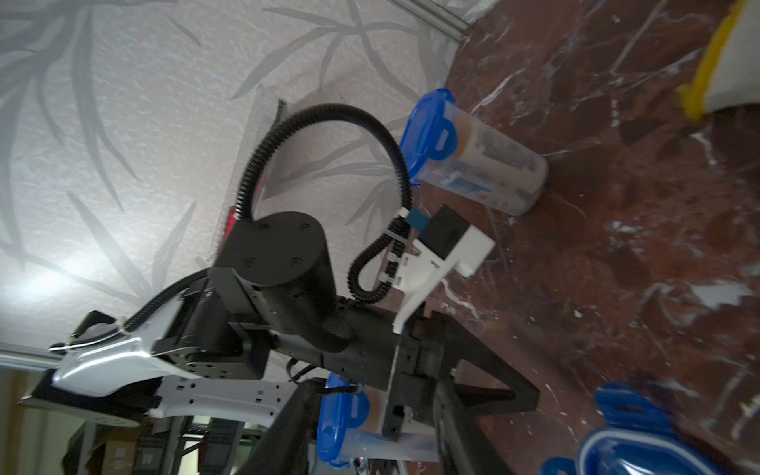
alignment move for the lid at (428, 141)?
=> It needs 1.9in right and 2.1in up.
What is the depth gap between the gripper fingertips and the lid at (428, 141), along the approach direction only?
=> Looks like 7.4in.
